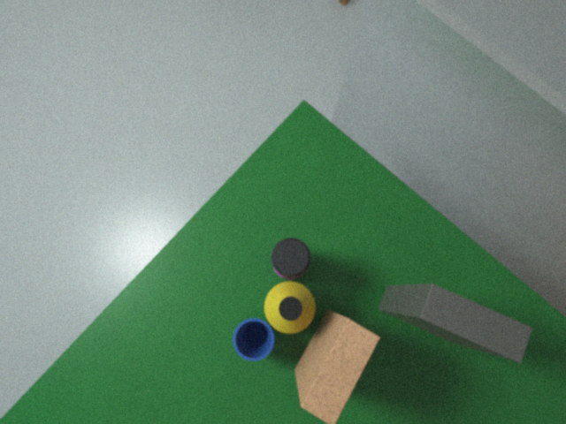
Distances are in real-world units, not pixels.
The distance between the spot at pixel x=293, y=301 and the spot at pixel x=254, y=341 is 170 mm.
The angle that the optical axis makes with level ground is 79 deg.
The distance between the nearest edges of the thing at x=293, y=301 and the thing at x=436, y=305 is 109 mm.
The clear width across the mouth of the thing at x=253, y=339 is 51 mm.
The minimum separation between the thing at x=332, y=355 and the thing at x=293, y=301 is 24 mm.
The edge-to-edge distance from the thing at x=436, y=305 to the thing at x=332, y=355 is 51 mm.
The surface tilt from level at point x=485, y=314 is 0 deg.
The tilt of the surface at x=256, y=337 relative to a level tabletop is 0 deg.
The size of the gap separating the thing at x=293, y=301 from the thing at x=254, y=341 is 5 mm.
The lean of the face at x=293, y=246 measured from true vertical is 90 deg.
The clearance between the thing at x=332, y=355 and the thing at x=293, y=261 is 70 mm.
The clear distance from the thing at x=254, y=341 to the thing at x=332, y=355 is 50 mm.
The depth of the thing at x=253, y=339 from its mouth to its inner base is 64 mm.
